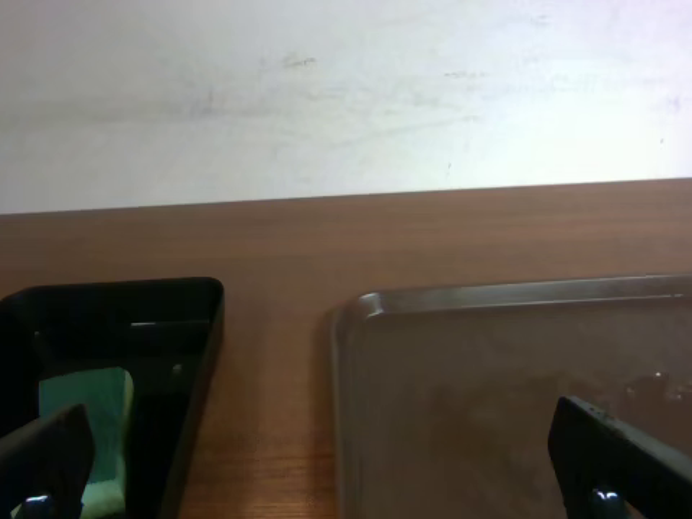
Q: Distance from the spot at (x=234, y=411) to the spot at (x=652, y=486) (centimetres)? No need to be exact.
A: 28
Q: What's the straight distance from the spot at (x=372, y=359) over to the spot at (x=666, y=189) (centimetres)? No need to be exact.
A: 48
Q: Of the spot at (x=498, y=94) and the spot at (x=652, y=486), which lies nearer to the camera?
A: spot at (x=652, y=486)
